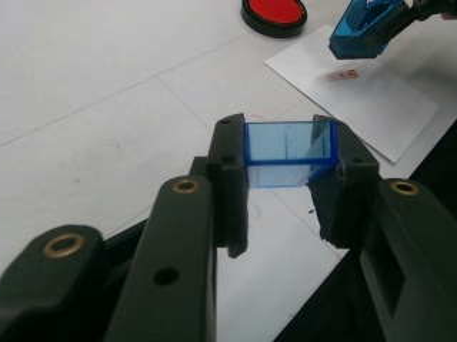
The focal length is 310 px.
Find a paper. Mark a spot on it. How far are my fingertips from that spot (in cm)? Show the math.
Where the fingertips would meet: pixel (270, 157), depth ≈ 10.8 cm
Paper: pixel (372, 100), depth ≈ 28.9 cm
Forward = object depth - fingertip depth = 28.9 - 10.8 = 18.1 cm
Right of the fingertips ≈ 10.3 cm
Down from the fingertips ≈ -6.2 cm
Total distance = √(forward² + right² + down²) = √(18.1² + 10.3² + (-6.2)²) = 21.7 cm
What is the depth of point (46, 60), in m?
0.236
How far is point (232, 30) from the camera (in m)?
0.302
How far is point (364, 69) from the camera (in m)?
0.312
